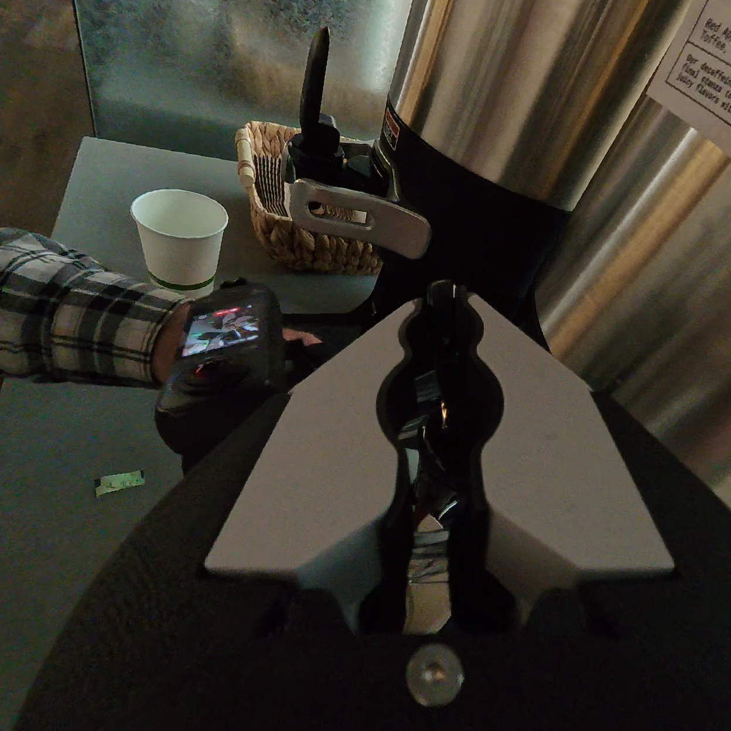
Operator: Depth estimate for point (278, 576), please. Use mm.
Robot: About 66 millimetres.
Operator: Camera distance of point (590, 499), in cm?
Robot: I'd say 6.9 centimetres.
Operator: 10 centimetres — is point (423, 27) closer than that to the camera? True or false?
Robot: False.
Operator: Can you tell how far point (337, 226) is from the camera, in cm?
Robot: Approximately 36.8 centimetres.
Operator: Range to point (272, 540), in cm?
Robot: Roughly 7.0 centimetres from the viewpoint.
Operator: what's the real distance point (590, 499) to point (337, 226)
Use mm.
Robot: Approximately 330 millimetres.
